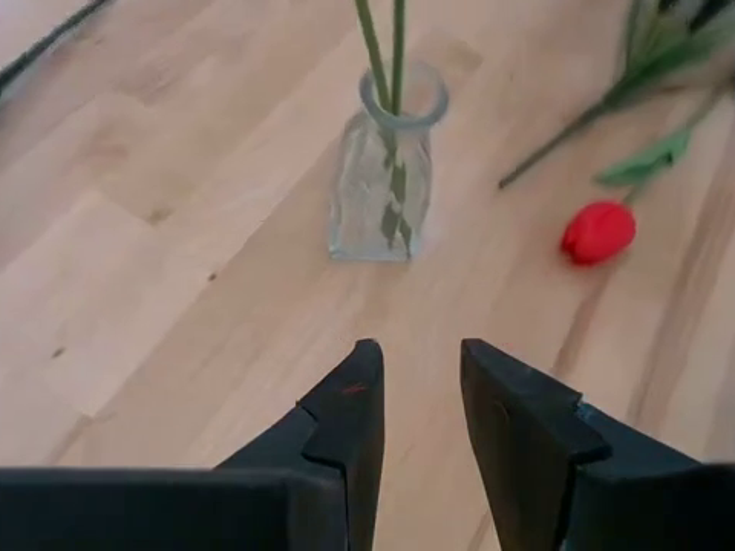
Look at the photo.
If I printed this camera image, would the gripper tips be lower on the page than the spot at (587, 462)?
No.
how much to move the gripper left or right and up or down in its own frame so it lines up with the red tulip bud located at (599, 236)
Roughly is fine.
Move 13 centimetres to the right and 2 centimetres down.
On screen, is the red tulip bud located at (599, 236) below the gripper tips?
No.
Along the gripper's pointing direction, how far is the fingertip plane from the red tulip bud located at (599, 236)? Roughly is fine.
That'd be 19 centimetres.
